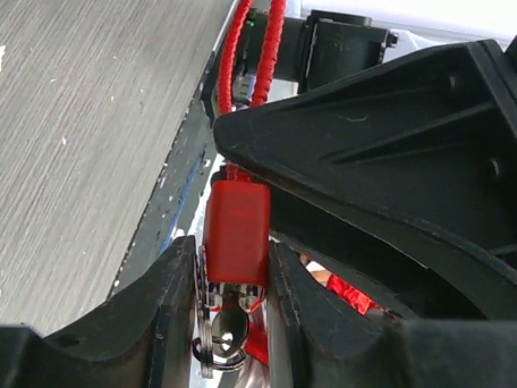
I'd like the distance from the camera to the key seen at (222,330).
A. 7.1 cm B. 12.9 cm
B
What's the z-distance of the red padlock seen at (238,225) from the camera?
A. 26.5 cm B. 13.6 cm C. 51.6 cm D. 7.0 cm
B
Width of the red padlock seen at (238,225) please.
1.7 cm.
